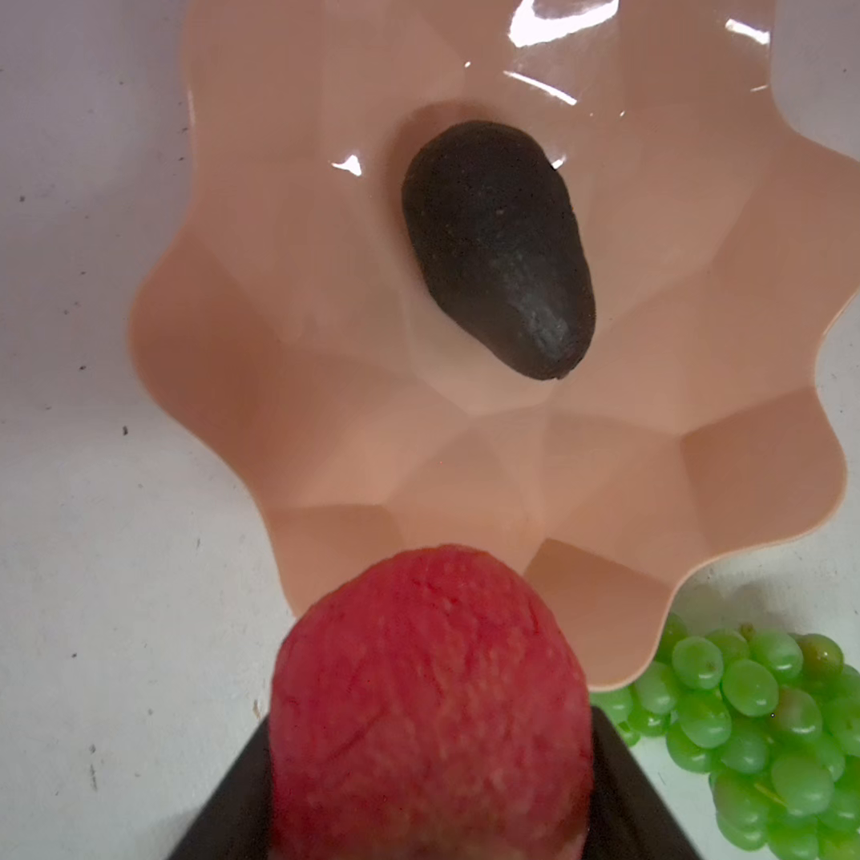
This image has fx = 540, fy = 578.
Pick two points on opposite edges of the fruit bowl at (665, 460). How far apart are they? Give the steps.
Actual span: about 23.7 cm
Edge pixels: (178, 234), (817, 352)
Span in the image = sqrt((817 - 178)^2 + (352 - 234)^2) = 650 px
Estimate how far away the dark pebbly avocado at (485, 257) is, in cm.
19.5
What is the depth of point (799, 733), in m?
0.200
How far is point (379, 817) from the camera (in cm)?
6.7
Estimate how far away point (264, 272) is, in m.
0.192
